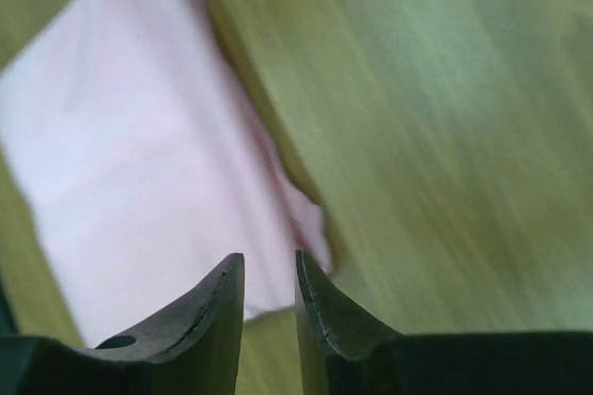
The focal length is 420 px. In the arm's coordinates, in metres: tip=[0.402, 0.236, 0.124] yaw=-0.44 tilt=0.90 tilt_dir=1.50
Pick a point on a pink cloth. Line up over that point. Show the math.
Pink cloth: pixel (139, 152)
Spot straight below the gripper: (347, 231)
Gap right in the image ~ -0.136 m
Gap up in the image ~ 0.049 m
Image right, in the arm's axes = (cos(yaw), sin(yaw)) = (cos(-0.44), sin(-0.44)) = (0.905, -0.426)
Image up, in the arm's axes = (-sin(yaw), cos(yaw)) = (0.426, 0.905)
Move = gap right * image right + gap up * image up = -0.136 * (0.905, -0.426) + 0.049 * (0.426, 0.905) = (-0.102, 0.102) m
Target = tip + move = (0.402, 0.236) + (-0.102, 0.102) = (0.300, 0.338) m
Length of the move = sqrt((-0.102)**2 + 0.102**2) = 0.144 m
Lined up to begin with (within 0.02 m)? 0.144 >= 0.02, so no
